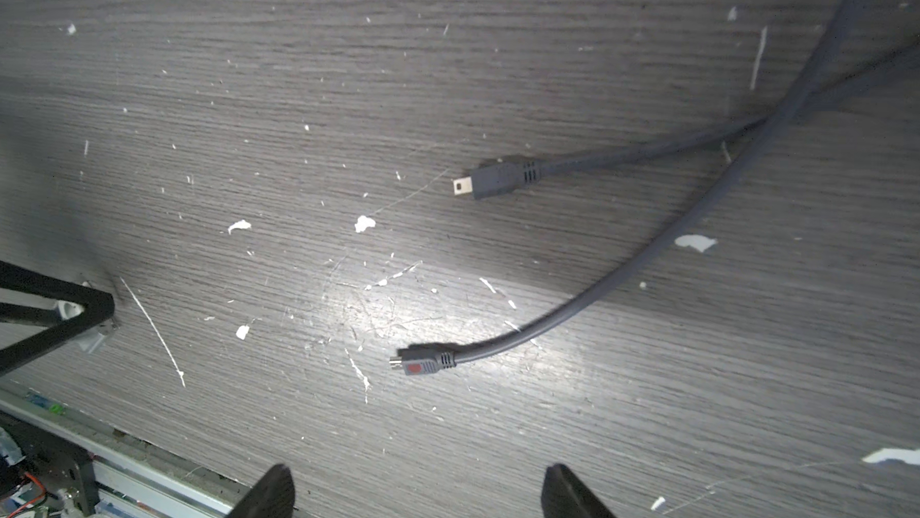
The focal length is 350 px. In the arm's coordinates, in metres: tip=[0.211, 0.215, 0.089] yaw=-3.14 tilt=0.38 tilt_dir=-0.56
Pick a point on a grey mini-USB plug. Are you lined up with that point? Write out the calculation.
Grey mini-USB plug: at (495, 178)
Spot straight below the gripper: (476, 358)
Error right in the picture ≈ 0.004 m
Error up in the picture ≈ 0.075 m
Picture right, in the arm's axes = (cos(yaw), sin(yaw)) = (cos(-3.14), sin(-3.14)) = (-1.000, -0.002)
Picture up, in the arm's axes = (-sin(yaw), cos(yaw)) = (0.002, -1.000)
Move = error right × picture right + error up × picture up = 0.004 × (-1.000, -0.002) + 0.075 × (0.002, -1.000) = (-0.004, -0.075) m
New position = tip + move = (0.211, 0.215) + (-0.004, -0.075) = (0.207, 0.140) m
Distance to move = √((-0.004)² + (-0.075)²) = 0.075 m
Lined up (within 0.02 m)? 0.075 ≥ 0.02, so no
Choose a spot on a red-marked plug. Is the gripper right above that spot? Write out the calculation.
Red-marked plug: at (423, 363)
Spot straight below the gripper: (476, 358)
Error right in the picture ≈ -0.026 m
Error up in the picture ≈ -0.007 m
Picture right, in the arm's axes = (cos(yaw), sin(yaw)) = (cos(-3.14), sin(-3.14)) = (-1.000, -0.002)
Picture up, in the arm's axes = (-sin(yaw), cos(yaw)) = (0.002, -1.000)
Move = error right × picture right + error up × picture up = -0.026 × (-1.000, -0.002) + (-0.007) × (0.002, -1.000) = (0.026, 0.007) m
New position = tip + move = (0.211, 0.215) + (0.026, 0.007) = (0.237, 0.222) m
Distance to move = √(0.026² + 0.007²) = 0.027 m
Lined up (within 0.02 m)? 0.027 ≥ 0.02, so no
